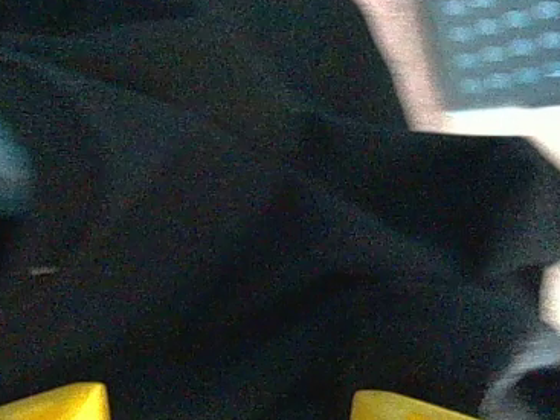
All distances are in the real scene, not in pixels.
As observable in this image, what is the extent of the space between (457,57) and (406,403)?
0.976 feet

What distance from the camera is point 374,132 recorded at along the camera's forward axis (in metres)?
0.20

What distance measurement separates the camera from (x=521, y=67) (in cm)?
32.3

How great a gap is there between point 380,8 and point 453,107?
76 millimetres

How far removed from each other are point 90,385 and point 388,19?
0.29 m

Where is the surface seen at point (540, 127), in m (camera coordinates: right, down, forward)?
(0.194, -0.062, 0.462)

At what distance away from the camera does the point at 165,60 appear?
0.15 meters

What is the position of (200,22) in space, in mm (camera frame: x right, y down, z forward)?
(-22, -51, 159)

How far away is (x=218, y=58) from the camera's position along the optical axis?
6.33 inches

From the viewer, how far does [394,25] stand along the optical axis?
1.106 ft

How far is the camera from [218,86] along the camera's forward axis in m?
0.16

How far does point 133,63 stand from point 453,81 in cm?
25.6

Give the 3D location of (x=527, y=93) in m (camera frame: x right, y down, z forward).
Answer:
(0.130, -0.061, 0.326)

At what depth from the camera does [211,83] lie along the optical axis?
0.523ft

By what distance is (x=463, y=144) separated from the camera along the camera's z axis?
19.8cm

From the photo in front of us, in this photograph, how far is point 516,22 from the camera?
1.033 ft
